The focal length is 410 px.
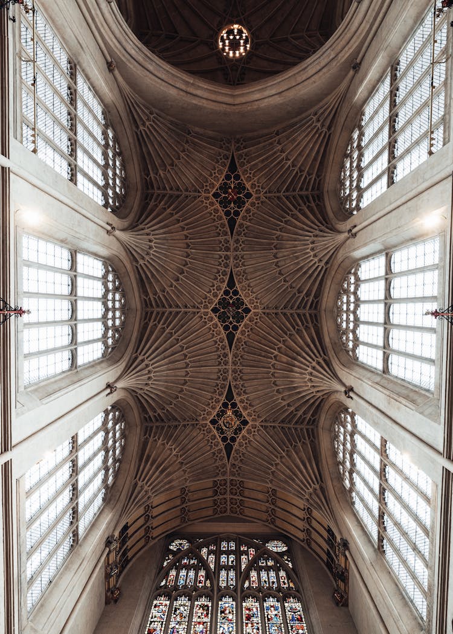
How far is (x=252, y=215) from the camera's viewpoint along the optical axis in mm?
16625

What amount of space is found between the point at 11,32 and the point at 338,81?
32.5ft

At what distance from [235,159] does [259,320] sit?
21.6 feet

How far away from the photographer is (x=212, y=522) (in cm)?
1797

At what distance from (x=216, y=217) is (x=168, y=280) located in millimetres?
3256

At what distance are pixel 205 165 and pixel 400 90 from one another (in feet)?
25.2

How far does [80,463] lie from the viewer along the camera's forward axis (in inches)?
503

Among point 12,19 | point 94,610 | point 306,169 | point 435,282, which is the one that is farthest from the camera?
point 306,169

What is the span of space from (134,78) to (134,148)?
2.47 metres

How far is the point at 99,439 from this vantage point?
14.4 m

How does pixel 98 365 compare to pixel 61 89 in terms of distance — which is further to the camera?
pixel 98 365

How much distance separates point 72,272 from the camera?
1220 centimetres

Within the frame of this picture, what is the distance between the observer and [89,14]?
11.2 metres

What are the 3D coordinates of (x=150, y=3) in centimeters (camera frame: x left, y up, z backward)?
(294, 1206, -1566)

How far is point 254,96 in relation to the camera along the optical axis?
1445 cm

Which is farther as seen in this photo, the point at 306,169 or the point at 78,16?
the point at 306,169

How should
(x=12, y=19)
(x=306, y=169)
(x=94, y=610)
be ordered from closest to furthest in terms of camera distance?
(x=12, y=19), (x=94, y=610), (x=306, y=169)

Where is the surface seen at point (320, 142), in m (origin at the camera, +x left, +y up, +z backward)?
(-3.49, 6.47, -15.10)

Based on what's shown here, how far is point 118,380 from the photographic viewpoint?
14555mm

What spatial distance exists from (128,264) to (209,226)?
3.67m

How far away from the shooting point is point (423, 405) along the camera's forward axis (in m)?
9.11

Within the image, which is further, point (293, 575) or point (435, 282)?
point (293, 575)

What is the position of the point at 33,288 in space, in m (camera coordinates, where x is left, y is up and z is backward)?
(4.84, 0.70, -10.20)
